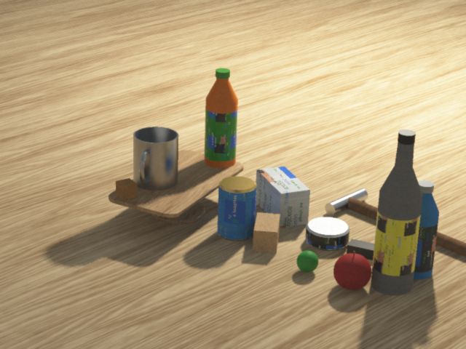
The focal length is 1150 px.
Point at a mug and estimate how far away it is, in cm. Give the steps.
Location: (155, 158)
Endpoints: (155, 126), (155, 190)
Apparent size = 190 - 126 = 64 px
Real size: about 13.4 cm
Distance = focal length * real size / apparent size = 1150 * 13.4 / 64 = 240.8 cm
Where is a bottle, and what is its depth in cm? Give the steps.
Location: (397, 223)
Endpoints: (391, 294), (407, 129)
Apparent size = sqrt((407 - 391)^2 + (294 - 129)^2) = 166 px
Real size: about 30.6 cm
Distance = focal length * real size / apparent size = 1150 * 30.6 / 166 = 212.0 cm
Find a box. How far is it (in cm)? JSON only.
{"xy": [282, 195], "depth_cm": 228.3}
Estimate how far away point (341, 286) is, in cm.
208.4
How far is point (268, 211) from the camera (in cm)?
235.3
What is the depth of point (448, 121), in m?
2.907
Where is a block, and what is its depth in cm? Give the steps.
Location: (126, 189)
Endpoints: (116, 189), (137, 189)
Apparent size = 137 - 116 = 21 px
Real size: about 4.1 cm
Distance = focal length * real size / apparent size = 1150 * 4.1 / 21 = 224.5 cm
